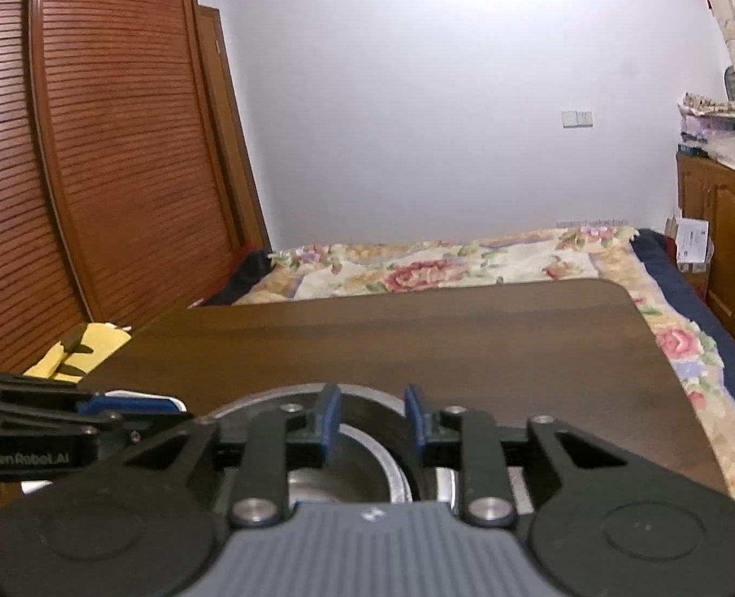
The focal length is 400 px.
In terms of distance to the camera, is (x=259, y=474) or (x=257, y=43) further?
(x=257, y=43)

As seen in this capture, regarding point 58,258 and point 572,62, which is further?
point 572,62

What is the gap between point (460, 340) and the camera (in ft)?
1.204

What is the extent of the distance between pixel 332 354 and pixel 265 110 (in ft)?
7.457

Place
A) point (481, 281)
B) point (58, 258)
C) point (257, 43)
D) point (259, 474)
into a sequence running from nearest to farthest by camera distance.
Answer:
1. point (259, 474)
2. point (58, 258)
3. point (481, 281)
4. point (257, 43)

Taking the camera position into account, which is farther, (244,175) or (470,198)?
(244,175)

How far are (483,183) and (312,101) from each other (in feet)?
3.551

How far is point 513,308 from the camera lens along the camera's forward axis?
399mm

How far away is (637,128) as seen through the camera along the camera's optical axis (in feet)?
5.286

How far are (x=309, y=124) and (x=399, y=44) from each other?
707 millimetres

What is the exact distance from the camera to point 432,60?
182.7 cm

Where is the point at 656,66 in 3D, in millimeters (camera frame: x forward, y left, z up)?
(1419, -1503, 1221)

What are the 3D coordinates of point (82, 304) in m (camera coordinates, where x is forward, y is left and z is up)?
(0.879, 0.765, -0.016)

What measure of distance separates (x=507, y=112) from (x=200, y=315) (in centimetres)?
186.7

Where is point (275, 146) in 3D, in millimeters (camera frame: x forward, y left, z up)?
(2307, 569, 931)

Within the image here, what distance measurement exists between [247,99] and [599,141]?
81.38 inches

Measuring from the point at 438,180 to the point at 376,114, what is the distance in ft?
1.650

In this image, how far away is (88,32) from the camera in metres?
0.759

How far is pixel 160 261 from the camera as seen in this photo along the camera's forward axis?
113.7 centimetres

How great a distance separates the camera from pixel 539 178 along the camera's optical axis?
6.285 ft

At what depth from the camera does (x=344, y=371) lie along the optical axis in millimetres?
361

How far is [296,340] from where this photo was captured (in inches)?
17.26

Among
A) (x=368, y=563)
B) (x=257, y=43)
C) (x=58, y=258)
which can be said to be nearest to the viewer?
(x=368, y=563)
